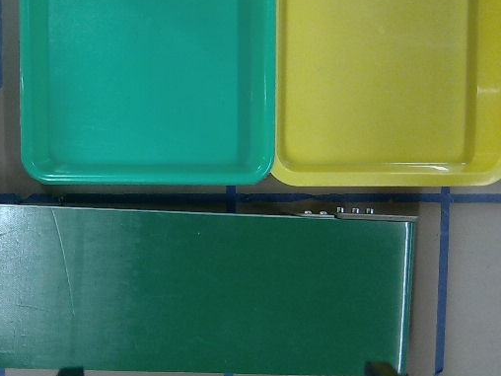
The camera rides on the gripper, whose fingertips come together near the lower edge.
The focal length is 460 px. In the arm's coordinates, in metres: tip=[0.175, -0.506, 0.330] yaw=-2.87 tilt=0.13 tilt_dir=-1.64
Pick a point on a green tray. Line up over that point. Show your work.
Green tray: at (149, 66)
Where the gripper would land: (189, 276)
Offset right in the image ≈ -0.034 m
Offset up in the image ≈ 0.210 m
Image right, in the arm's axes = (cos(yaw), sin(yaw)) = (cos(-2.87), sin(-2.87)) = (-0.963, -0.268)
Image up, in the arm's axes = (-sin(yaw), cos(yaw)) = (0.268, -0.963)
Move = offset right * image right + offset up * image up = -0.034 * (-0.963, -0.268) + 0.210 * (0.268, -0.963) = (0.089, -0.193) m
New position = tip + move = (0.175, -0.506) + (0.089, -0.193) = (0.264, -0.699) m
Length of the move = sqrt(0.089^2 + (-0.193)^2) = 0.213 m
Lined up before moving (within 0.02 m)? 0.213 >= 0.02, so no
